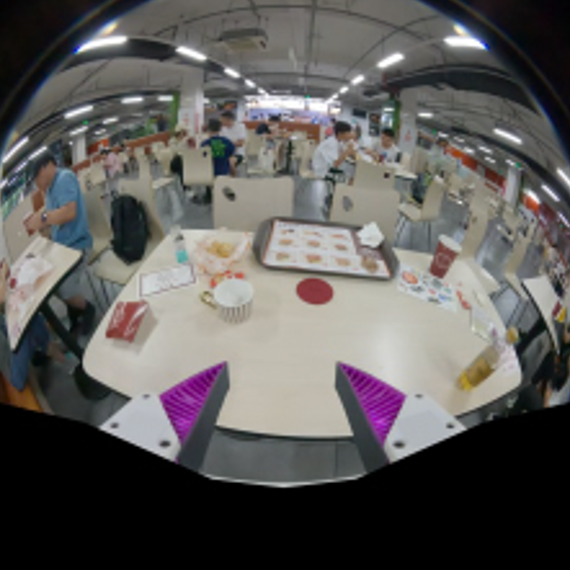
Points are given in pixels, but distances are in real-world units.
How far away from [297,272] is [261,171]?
2.425 metres

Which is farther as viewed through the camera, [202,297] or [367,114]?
[367,114]

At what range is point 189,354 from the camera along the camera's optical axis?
387mm

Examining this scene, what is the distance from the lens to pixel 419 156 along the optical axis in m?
4.828

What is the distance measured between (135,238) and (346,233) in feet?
3.482

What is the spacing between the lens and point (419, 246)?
2.393 metres

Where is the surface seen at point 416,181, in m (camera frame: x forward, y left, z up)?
(2.102, -1.544, 1.205)

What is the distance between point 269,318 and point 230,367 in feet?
0.453

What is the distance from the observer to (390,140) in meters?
2.149

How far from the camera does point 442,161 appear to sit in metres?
4.986

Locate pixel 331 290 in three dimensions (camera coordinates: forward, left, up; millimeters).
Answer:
(548, -114, -13)

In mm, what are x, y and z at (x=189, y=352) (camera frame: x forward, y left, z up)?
(391, 182, -128)

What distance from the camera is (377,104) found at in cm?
512.8

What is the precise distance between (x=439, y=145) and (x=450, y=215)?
13.197ft

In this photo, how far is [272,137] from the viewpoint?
363.1 cm

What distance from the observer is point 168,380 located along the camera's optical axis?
0.339 meters

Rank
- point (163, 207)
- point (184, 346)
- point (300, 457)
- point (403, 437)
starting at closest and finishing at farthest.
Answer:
point (403, 437) → point (184, 346) → point (300, 457) → point (163, 207)

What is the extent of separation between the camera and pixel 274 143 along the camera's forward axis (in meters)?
3.529

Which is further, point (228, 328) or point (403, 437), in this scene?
point (228, 328)

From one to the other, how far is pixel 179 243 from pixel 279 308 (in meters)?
0.323

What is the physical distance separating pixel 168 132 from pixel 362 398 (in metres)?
7.577

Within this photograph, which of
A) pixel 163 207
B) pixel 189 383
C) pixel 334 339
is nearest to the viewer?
pixel 189 383

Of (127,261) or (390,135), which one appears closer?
(127,261)
